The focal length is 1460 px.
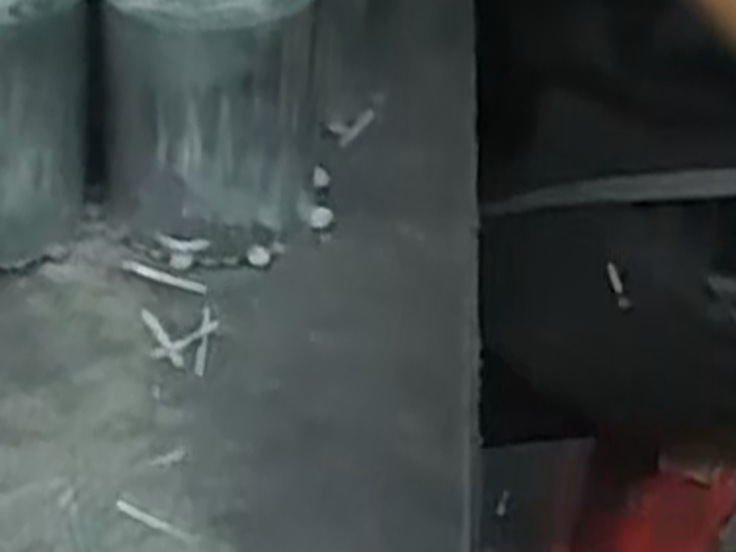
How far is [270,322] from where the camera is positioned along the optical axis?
58.0cm

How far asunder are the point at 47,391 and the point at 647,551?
64.5 centimetres

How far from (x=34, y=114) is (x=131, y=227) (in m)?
0.08

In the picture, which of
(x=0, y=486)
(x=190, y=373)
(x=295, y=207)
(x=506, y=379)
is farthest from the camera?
(x=506, y=379)

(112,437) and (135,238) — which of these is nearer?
(112,437)

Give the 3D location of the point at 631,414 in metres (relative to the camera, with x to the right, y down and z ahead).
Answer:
(0.160, 0.084, 0.900)

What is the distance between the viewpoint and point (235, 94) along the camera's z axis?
0.55 metres

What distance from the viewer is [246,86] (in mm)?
545

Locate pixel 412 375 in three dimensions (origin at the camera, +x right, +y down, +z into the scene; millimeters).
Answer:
(17, 38, 553)

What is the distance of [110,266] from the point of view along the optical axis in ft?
1.95

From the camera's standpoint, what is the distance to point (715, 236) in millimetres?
817

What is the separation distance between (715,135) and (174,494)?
45.1cm

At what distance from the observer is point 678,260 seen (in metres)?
0.82

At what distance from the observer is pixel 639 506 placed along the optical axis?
102.0 cm

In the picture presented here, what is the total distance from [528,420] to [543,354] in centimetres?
7.2

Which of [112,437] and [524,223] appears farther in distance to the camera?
[524,223]

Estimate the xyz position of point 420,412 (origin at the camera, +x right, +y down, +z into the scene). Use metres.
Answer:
(0.019, 0.051, 0.541)

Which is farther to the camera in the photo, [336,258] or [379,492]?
[336,258]

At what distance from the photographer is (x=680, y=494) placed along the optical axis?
39.54 inches

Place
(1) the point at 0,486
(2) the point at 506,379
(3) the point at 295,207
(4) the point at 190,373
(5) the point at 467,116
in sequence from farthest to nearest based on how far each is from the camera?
(2) the point at 506,379 → (5) the point at 467,116 → (3) the point at 295,207 → (4) the point at 190,373 → (1) the point at 0,486

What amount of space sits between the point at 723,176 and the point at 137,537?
450mm

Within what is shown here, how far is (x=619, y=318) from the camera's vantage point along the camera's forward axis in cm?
83.1

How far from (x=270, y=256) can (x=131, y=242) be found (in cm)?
5.8
